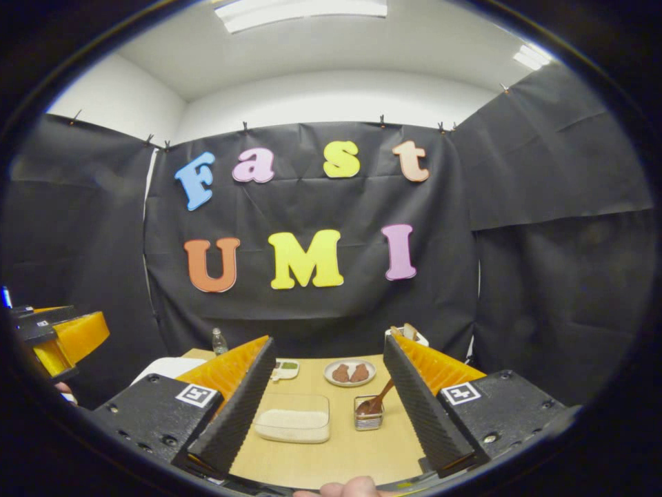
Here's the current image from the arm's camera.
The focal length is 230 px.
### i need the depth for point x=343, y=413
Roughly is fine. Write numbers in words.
Forty-eight centimetres

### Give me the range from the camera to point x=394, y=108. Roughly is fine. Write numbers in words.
One hundred twenty-five centimetres

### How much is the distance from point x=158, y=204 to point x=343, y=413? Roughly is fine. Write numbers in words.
One hundred thirty-five centimetres

